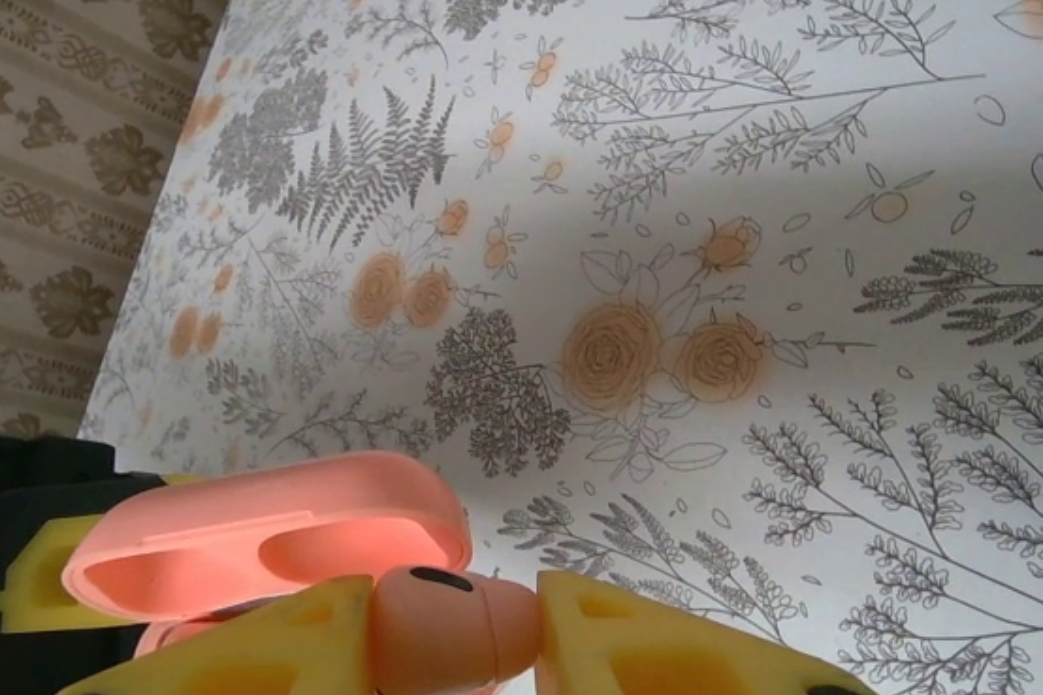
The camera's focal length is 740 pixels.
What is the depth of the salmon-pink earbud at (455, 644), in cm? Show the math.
Real size ≈ 1.3 cm
Edges: (455, 573), (455, 694)
Size in pixels = 694 − 573 = 121 px
Depth = focal length × real size ÷ size in pixels = 740 × 1.3 ÷ 121 = 8.0 cm
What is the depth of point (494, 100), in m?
0.349
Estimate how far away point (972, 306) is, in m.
0.187
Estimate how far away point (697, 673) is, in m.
0.071
